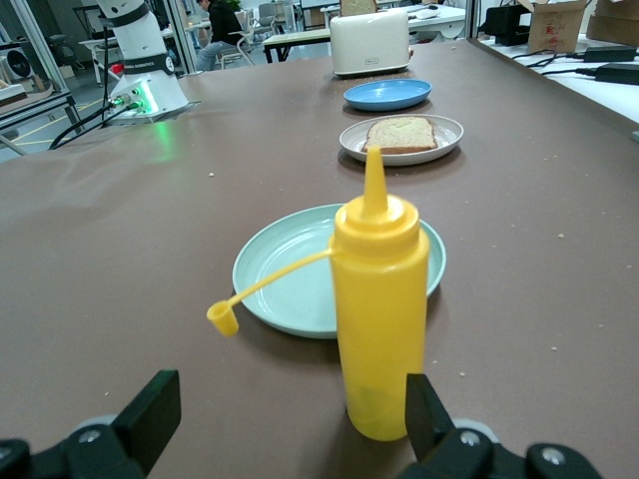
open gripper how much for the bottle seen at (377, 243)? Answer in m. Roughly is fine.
0.04m

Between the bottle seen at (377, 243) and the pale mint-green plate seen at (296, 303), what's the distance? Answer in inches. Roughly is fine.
8in

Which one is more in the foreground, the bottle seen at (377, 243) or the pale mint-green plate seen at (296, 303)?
the bottle

